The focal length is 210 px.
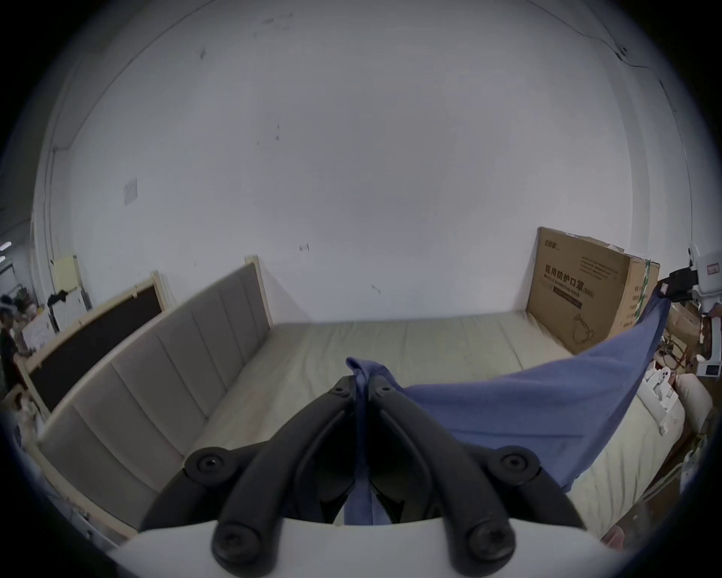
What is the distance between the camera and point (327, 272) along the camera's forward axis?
1.013 meters

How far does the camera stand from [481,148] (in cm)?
75.0

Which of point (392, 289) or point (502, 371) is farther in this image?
point (392, 289)

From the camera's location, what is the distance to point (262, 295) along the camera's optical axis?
3.333 ft

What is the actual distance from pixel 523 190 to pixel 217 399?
63.38 inches

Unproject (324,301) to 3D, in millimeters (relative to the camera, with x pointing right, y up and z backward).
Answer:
(-188, -60, -1072)

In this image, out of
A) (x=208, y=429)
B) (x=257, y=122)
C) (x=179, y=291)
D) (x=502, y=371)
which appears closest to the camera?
(x=208, y=429)

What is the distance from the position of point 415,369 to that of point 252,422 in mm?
582

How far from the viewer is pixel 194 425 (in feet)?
1.420

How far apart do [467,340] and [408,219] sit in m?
0.597

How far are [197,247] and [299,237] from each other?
63.8 cm

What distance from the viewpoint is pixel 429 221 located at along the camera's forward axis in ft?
2.971

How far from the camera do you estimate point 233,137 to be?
75.5 cm

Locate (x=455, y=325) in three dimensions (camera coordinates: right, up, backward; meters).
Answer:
(0.461, -0.174, -0.974)

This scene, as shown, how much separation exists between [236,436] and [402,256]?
956 millimetres

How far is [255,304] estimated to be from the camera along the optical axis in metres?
0.919

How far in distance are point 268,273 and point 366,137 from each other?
0.794 meters

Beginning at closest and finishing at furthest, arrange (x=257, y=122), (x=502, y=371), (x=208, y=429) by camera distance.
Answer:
(x=208, y=429) < (x=502, y=371) < (x=257, y=122)

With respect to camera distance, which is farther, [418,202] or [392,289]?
[392,289]

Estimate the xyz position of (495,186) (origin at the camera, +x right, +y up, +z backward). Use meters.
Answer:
(0.644, 0.495, -0.817)

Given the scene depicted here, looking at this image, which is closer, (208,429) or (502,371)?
(208,429)

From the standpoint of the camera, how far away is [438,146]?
2.524ft

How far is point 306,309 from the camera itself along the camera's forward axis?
109.0 cm
